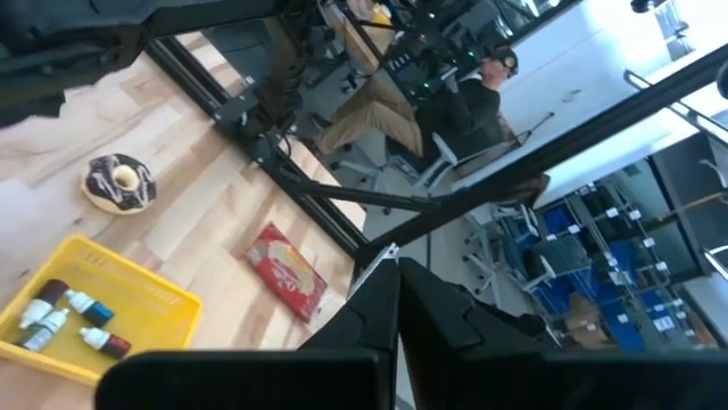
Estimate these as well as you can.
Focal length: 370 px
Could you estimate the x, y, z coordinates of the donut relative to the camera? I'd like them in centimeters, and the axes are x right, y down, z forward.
(-31.3, -3.4, 46.0)
